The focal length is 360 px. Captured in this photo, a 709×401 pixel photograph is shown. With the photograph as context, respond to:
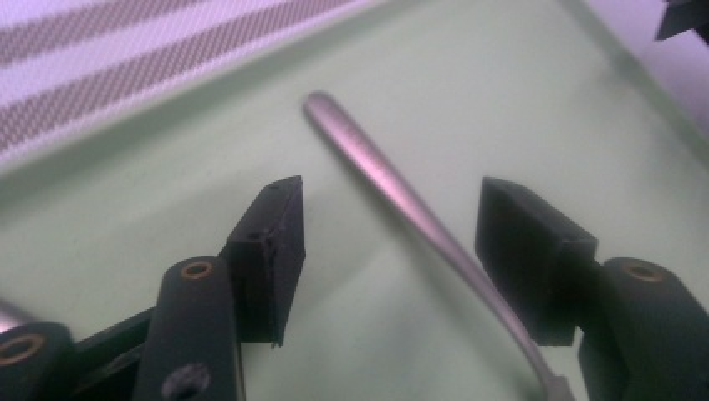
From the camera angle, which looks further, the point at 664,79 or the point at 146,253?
the point at 664,79

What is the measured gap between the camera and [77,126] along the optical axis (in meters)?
0.102

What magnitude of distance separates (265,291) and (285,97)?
0.083 meters

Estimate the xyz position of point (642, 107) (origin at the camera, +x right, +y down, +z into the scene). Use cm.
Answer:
(20.6, -6.6, 25.5)

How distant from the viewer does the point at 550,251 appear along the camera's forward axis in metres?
0.070

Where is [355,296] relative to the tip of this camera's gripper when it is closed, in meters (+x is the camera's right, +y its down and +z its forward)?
(-0.010, 0.024, 0.002)

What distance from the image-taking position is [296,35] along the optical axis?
14.8 cm

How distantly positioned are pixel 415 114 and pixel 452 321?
85 mm

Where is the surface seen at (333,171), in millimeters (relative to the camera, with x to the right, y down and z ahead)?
(-7, -10, 128)

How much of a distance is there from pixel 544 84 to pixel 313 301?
0.187 m

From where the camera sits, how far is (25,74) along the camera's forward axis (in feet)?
0.334

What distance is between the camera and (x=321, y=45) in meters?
0.142

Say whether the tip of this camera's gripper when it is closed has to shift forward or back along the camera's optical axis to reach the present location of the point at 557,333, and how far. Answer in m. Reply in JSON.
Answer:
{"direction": "back", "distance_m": 0.039}

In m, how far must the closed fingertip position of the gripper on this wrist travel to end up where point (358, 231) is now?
0.014

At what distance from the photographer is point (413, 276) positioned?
0.125 meters

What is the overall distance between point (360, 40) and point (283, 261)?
11.6cm

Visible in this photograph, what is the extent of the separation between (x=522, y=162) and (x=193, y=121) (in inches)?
5.74

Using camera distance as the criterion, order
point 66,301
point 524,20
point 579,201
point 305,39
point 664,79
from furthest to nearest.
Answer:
point 664,79, point 524,20, point 579,201, point 305,39, point 66,301

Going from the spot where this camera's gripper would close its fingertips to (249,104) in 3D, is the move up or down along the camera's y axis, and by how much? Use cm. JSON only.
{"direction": "up", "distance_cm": 3.9}

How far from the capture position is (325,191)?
124 millimetres

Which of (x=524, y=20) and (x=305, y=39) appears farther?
(x=524, y=20)

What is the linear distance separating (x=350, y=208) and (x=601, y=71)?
0.231m

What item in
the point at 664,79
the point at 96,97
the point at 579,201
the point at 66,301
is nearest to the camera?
the point at 66,301

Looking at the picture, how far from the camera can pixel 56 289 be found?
0.278 feet

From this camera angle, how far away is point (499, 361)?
12.7 cm

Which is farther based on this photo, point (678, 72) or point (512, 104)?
point (678, 72)

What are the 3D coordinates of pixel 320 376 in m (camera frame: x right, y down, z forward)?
(-0.009, 0.050, 0.101)
